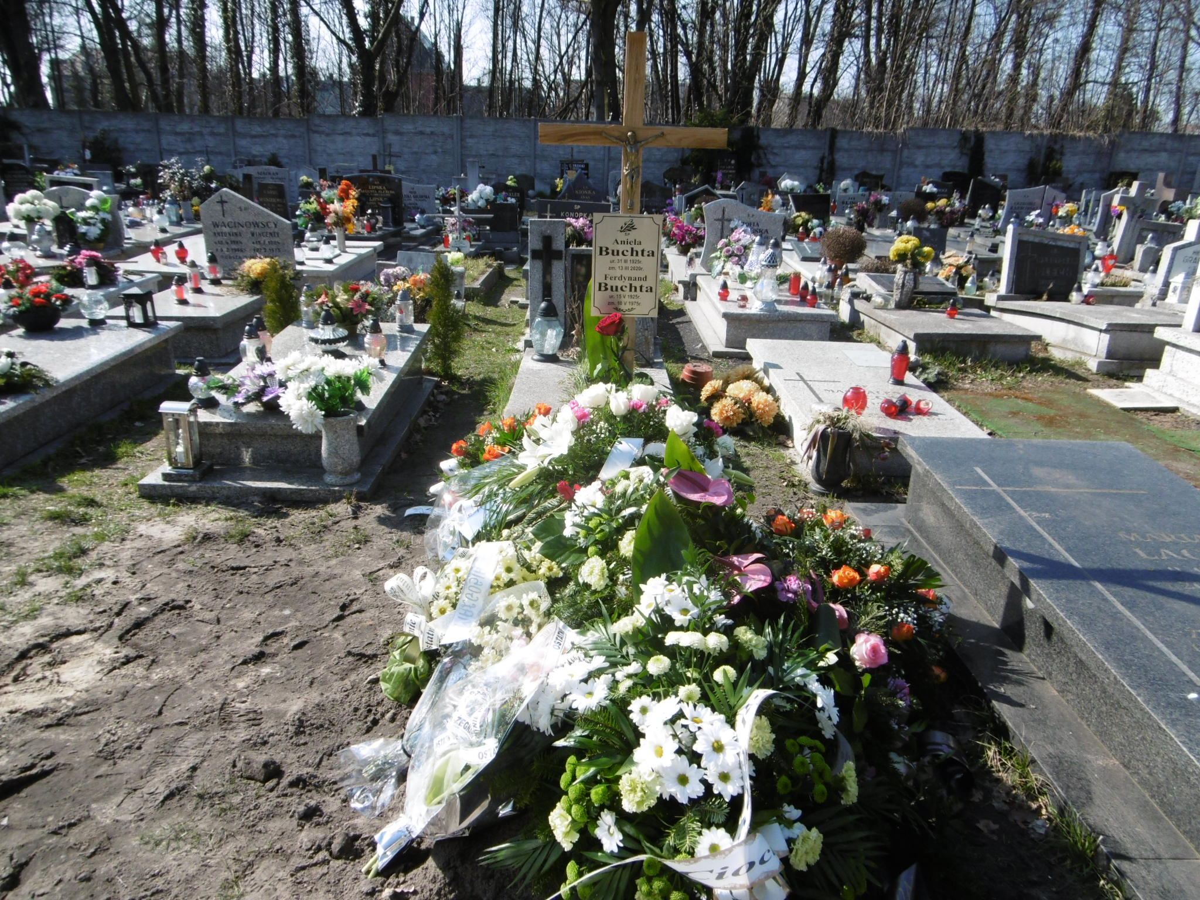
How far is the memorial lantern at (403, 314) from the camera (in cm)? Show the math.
Edge pixels: (402, 289), (404, 333)
Physical span ≈ 26.0 cm
Apparent span = √((404 − 402)² + (333 − 289)²) = 44 px
Focal length ≈ 830 px
Distance = focal length × physical span / apparent span = 830 × 26.0 / 44 = 490.5 cm
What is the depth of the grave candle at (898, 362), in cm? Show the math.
Edge pixels: (903, 339), (896, 384)
Physical span ≈ 25.9 cm
Apparent span = √((903 − 896)² + (384 − 339)²) = 46 px
Distance = focal length × physical span / apparent span = 830 × 25.9 / 46 = 467.3 cm
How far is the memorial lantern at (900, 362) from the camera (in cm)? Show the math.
Edge pixels: (903, 339), (896, 385)
Physical span ≈ 25.9 cm
Apparent span = √((903 − 896)² + (385 − 339)²) = 47 px
Distance = focal length × physical span / apparent span = 830 × 25.9 / 47 = 457.4 cm
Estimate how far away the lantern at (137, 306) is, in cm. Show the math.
Edge pixels: (138, 291), (138, 327)
Physical span ≈ 22.4 cm
Apparent span = 327 − 291 = 36 px
Distance = focal length × physical span / apparent span = 830 × 22.4 / 36 = 516.4 cm
